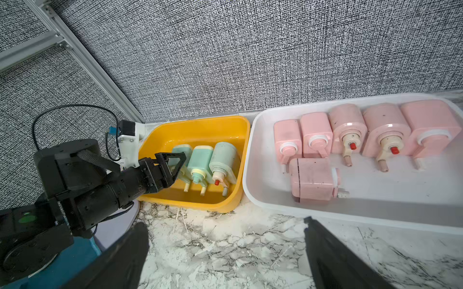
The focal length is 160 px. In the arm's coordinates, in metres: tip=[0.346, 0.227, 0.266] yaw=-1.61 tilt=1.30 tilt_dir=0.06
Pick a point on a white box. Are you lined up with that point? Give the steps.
White box: at (376, 200)
Where the gripper would land if it went straight down: below the picture
Offset right in the picture ≈ 0.196 m
Offset up in the picture ≈ 0.110 m
Picture right, in the arm's axes = (cos(yaw), sin(yaw)) = (cos(-1.61), sin(-1.61)) = (-0.039, -0.999)
Picture up, in the arm's axes = (-sin(yaw), cos(yaw)) = (0.999, -0.039)
Move = offset right * picture right + offset up * picture up = 0.196 * (-0.039, -0.999) + 0.110 * (0.999, -0.039) = (0.102, -0.200) m
New position = tip + move = (0.346, 0.227) + (0.102, -0.200) = (0.448, 0.027) m
Length of the move = sqrt(0.102^2 + (-0.200)^2) = 0.225 m
Lined up (within 0.02 m)? 0.225 >= 0.02, so no
